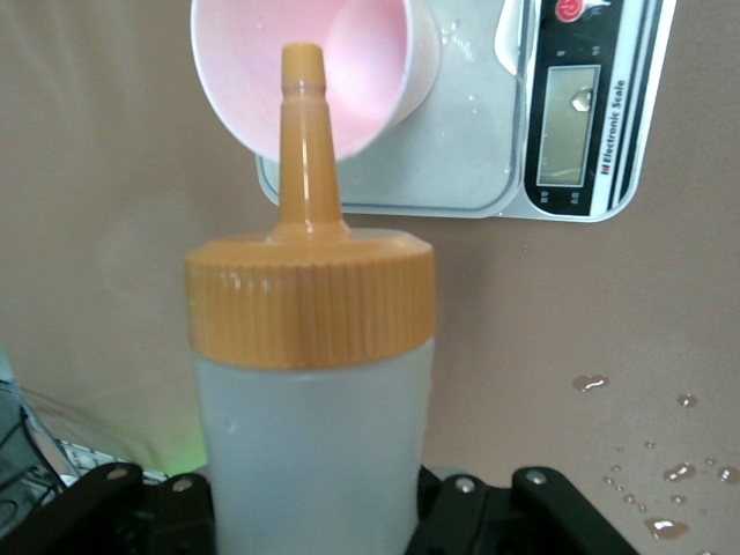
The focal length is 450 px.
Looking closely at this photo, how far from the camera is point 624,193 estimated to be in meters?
0.214

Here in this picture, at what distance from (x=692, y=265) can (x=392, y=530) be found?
22.6cm

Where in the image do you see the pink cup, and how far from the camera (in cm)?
(371, 57), 21.1 cm

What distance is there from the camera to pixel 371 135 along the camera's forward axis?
0.141m

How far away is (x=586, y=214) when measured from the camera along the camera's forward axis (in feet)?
0.732

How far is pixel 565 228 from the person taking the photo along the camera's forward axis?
249 mm

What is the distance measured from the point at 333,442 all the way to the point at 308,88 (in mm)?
98

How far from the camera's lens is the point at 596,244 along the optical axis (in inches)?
9.73

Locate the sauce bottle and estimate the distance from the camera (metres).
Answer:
(312, 427), 0.084 metres

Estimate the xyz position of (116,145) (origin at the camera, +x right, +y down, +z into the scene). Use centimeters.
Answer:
(-19.5, -10.2, 33.7)

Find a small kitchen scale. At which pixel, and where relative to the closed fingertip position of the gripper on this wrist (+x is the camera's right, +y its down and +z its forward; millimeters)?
(463, 150), offset (55, -122, 53)

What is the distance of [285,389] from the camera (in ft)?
0.265

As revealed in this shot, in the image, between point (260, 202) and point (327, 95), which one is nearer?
point (327, 95)

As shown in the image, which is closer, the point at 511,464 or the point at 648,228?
the point at 648,228

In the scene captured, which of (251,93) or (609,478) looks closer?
(251,93)

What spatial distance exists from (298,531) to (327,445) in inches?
0.80

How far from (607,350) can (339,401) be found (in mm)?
237

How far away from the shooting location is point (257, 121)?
0.159 m

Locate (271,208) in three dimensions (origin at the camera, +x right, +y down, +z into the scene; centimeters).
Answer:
(-7.1, -5.0, 31.3)

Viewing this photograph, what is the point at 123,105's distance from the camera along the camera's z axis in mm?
321
